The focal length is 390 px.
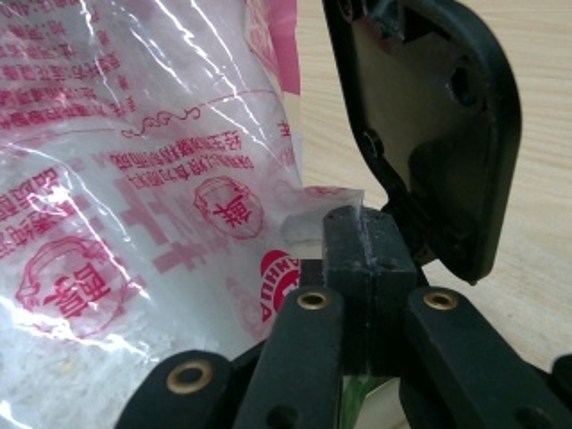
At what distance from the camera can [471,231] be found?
0.088 m

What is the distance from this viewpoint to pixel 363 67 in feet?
0.353

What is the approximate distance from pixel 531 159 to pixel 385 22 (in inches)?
7.41

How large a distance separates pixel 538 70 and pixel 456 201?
23.6cm

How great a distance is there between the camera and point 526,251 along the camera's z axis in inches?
7.50

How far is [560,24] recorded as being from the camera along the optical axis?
0.892 ft

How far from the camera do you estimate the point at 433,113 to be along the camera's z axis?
8.0 cm

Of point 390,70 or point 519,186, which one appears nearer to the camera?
point 390,70

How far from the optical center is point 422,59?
0.244ft

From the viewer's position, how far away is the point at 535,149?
0.221 metres

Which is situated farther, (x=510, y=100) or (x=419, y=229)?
(x=419, y=229)

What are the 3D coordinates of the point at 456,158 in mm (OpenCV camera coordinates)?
(36, -12, 79)

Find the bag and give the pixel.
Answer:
(77, 179)

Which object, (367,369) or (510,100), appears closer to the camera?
(510,100)

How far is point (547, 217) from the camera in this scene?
0.642 feet

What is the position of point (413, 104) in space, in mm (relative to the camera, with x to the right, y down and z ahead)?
(30, -25, 88)

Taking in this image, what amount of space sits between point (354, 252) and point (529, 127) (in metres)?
0.212

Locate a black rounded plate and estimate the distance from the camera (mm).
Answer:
(429, 115), 82 mm

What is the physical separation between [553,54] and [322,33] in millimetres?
217
